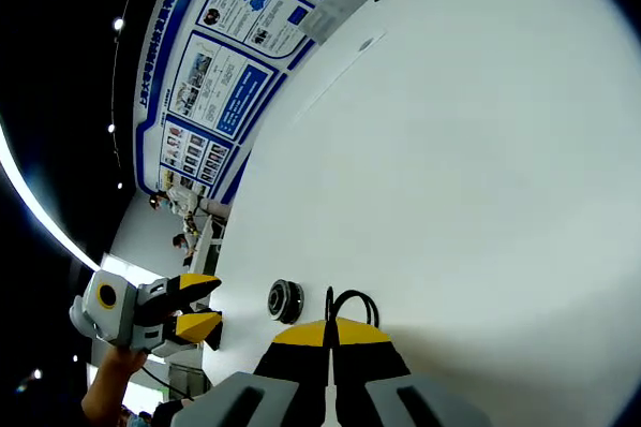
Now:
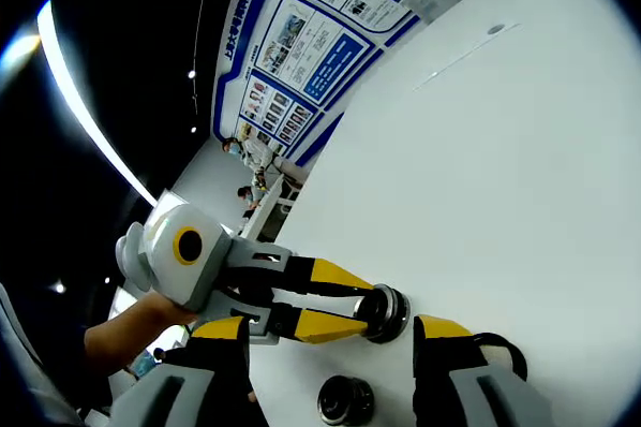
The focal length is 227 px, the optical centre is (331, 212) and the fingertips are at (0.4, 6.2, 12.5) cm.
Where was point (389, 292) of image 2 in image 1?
[284, 283]
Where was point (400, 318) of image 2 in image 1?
[295, 300]
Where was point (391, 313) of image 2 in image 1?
[287, 298]
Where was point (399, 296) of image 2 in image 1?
[292, 285]
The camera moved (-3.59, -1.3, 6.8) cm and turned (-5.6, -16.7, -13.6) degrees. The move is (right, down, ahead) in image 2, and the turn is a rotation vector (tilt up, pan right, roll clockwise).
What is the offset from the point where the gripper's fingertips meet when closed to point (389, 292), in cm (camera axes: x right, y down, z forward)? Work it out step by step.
Same point in image 1: (284, 283)
Lens distortion: too large to triangulate
Depth ≈ 14.4 cm
Right of the camera ≈ 4.0 cm
Down from the camera ≈ 5.4 cm
From the fingertips = (right, down, depth) − fingertips = (4.0, 5.4, 14.4) − (0.4, 6.2, 12.5) = (3.6, -0.8, 1.9) cm
Between the fingers? no
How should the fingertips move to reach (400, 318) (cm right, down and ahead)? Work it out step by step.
Same point in image 1: (295, 300)
Lens distortion: too large to triangulate
Depth ≈ 13.3 cm
Right of the camera ≈ 4.5 cm
Down from the camera ≈ 6.9 cm
From the fingertips = (right, down, depth) − fingertips = (4.5, 6.9, 13.3) − (0.4, 6.2, 12.5) = (4.1, 0.7, 0.8) cm
Between the fingers? maybe
